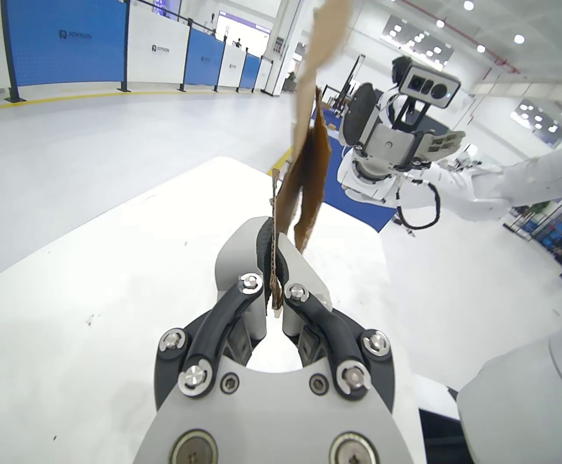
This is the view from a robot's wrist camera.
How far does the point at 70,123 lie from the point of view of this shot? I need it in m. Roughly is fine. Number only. 1.76
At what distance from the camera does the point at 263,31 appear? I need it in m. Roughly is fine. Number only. 5.21
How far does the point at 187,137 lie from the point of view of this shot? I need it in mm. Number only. 2388
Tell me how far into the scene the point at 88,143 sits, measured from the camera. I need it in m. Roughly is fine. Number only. 1.64
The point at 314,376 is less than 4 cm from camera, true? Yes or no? no
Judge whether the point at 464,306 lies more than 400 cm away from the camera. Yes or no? no
